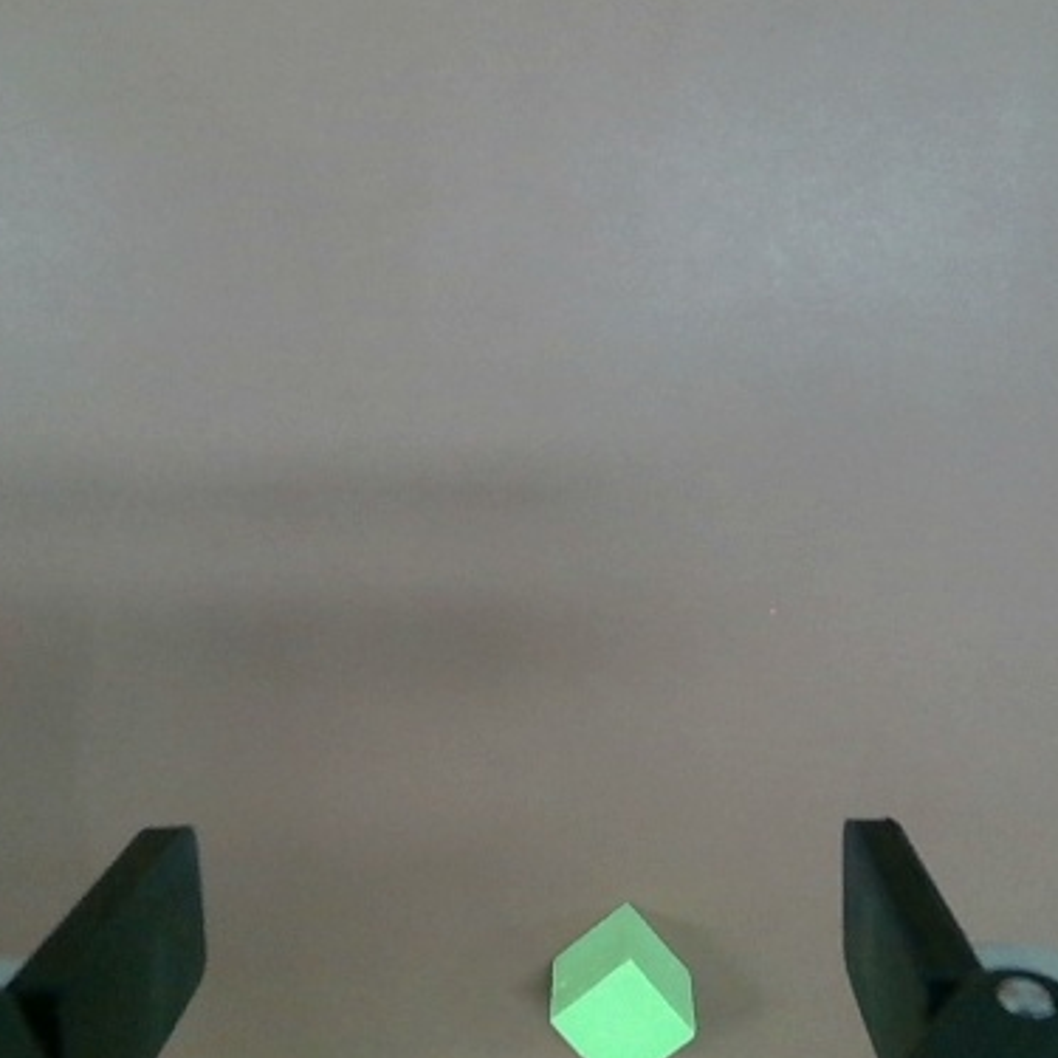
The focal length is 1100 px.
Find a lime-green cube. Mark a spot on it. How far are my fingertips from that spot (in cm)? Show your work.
Where the fingertips would meet: pixel (524, 836), depth ≈ 16.4 cm
Lime-green cube: pixel (622, 1002), depth ≈ 60.8 cm
Ahead = object depth − fingertip depth = 60.8 − 16.4 = 44.4 cm
Right of the fingertips ≈ 2.5 cm
Down from the fingertips ≈ 25.6 cm
Straight-line distance = √(ahead² + right² + down²) = √(44.4² + 2.5² + 25.6²) = 51.3 cm
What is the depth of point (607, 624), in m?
0.646
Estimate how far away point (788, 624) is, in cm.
64.1
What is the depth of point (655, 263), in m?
0.622
